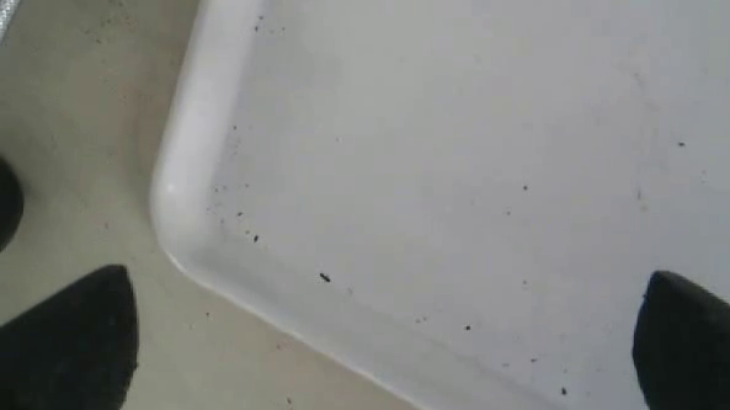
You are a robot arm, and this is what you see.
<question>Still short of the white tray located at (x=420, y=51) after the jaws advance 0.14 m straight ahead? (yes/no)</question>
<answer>No</answer>
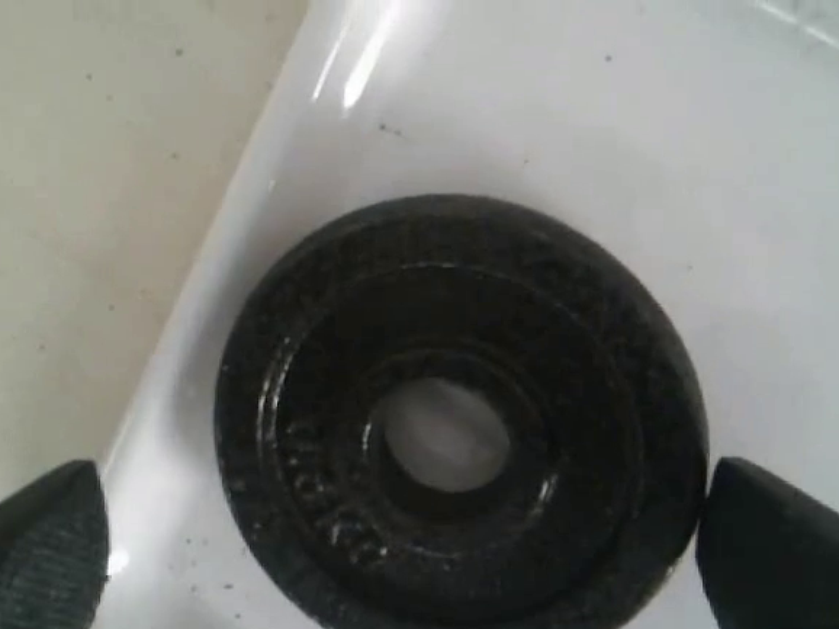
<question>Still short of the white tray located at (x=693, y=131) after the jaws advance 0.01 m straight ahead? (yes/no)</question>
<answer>Yes</answer>
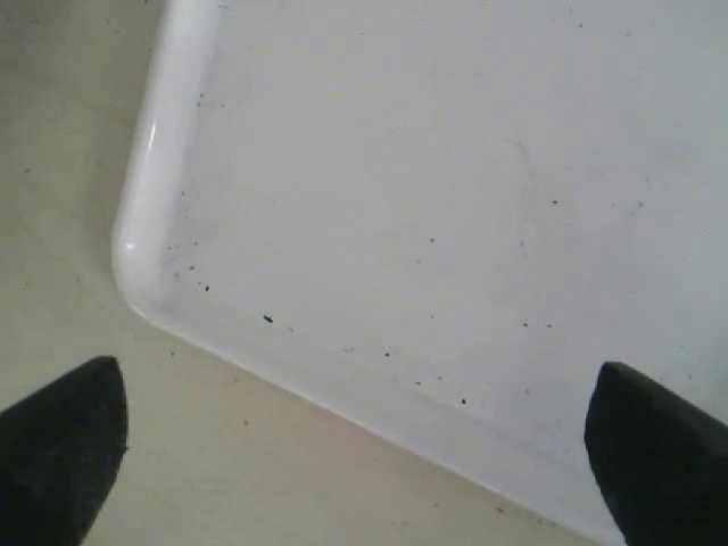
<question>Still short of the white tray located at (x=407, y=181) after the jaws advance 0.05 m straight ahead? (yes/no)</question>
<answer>Yes</answer>
